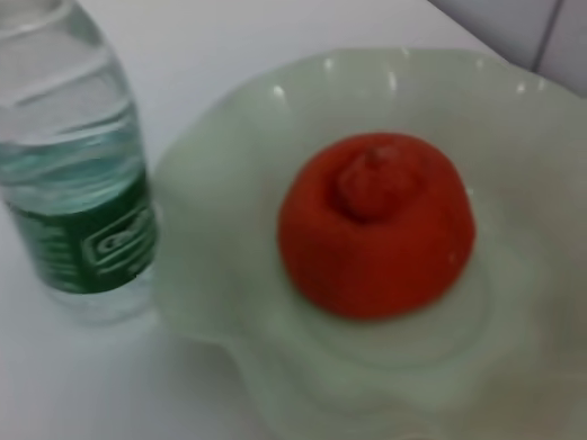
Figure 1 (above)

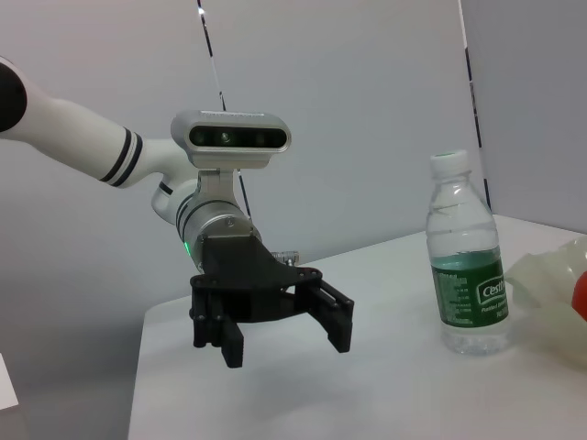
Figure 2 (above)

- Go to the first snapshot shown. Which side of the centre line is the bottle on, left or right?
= left
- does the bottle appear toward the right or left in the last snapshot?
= right
